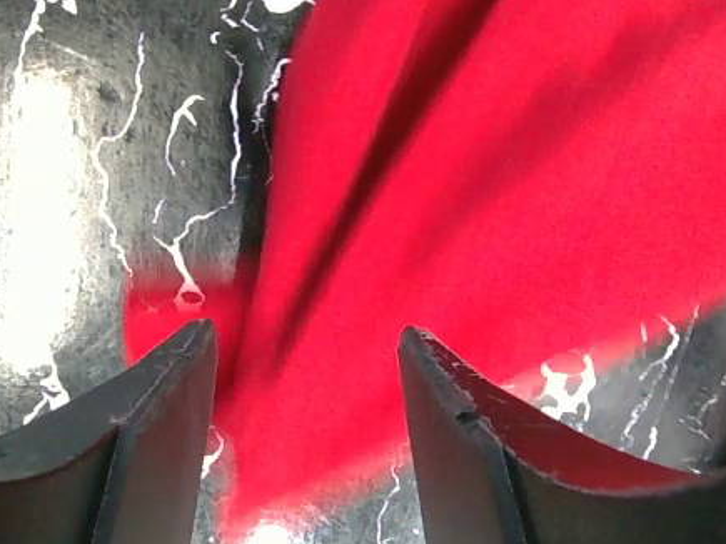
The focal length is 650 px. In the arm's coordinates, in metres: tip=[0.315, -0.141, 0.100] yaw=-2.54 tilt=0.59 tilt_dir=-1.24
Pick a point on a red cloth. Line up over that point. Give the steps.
Red cloth: at (564, 102)
Going straight down, the gripper lands at: (271, 250)
Gap right in the picture ~ 0.098 m
Gap up in the picture ~ 0.049 m
Picture right, in the arm's axes = (cos(yaw), sin(yaw)) = (cos(-2.54), sin(-2.54)) = (-0.824, -0.566)
Picture up, in the arm's axes = (-sin(yaw), cos(yaw)) = (0.566, -0.824)
Move = gap right * picture right + gap up * picture up = 0.098 * (-0.824, -0.566) + 0.049 * (0.566, -0.824) = (-0.053, -0.096) m
New position = tip + move = (0.315, -0.141) + (-0.053, -0.096) = (0.262, -0.237) m
Length of the move = sqrt((-0.053)**2 + (-0.096)**2) = 0.110 m
Lined up before moving (within 0.02 m)? 0.110 >= 0.02, so no
